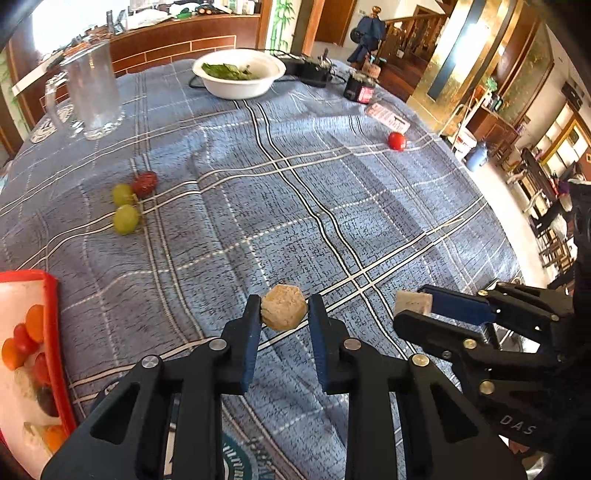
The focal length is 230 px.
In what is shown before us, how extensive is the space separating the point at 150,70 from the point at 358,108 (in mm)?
476

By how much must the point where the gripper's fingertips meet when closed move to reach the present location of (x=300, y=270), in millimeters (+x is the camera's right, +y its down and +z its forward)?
(14, -11, 64)

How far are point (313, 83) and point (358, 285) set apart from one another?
407mm

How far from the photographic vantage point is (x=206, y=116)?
27.7 cm

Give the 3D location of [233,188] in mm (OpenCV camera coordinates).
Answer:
(-50, -54, 219)

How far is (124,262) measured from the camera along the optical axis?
15.8cm

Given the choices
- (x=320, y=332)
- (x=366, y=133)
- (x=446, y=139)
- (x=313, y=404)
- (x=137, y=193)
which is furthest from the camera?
(x=446, y=139)

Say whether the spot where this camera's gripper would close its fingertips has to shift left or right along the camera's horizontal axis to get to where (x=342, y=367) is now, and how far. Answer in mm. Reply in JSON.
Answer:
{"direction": "right", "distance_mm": 21}

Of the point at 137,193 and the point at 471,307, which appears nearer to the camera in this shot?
the point at 471,307

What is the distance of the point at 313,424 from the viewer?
0.13m

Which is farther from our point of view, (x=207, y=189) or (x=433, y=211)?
(x=433, y=211)

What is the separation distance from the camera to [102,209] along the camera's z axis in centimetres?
18.5

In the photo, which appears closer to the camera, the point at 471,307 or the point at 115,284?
the point at 471,307

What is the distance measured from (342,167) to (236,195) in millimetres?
139

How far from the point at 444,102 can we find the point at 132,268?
2.36 m

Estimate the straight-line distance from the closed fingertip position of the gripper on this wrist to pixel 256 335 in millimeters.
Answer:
37

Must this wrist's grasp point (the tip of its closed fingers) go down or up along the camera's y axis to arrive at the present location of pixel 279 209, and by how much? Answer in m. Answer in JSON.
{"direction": "up", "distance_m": 0.066}

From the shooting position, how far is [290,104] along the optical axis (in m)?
0.30

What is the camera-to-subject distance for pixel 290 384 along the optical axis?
14.6cm

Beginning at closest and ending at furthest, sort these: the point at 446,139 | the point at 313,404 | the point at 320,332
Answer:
1. the point at 320,332
2. the point at 313,404
3. the point at 446,139

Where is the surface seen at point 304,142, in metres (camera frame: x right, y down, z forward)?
(0.027, -0.132, 0.281)

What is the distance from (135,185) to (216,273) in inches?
4.95

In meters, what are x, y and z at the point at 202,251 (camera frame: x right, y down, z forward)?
(-0.069, 0.007, 0.186)

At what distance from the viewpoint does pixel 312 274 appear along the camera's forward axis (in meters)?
0.19

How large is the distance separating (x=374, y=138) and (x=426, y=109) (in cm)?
205.4

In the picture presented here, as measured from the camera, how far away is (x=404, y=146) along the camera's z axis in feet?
1.00

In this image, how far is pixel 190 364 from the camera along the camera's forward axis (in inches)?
2.57
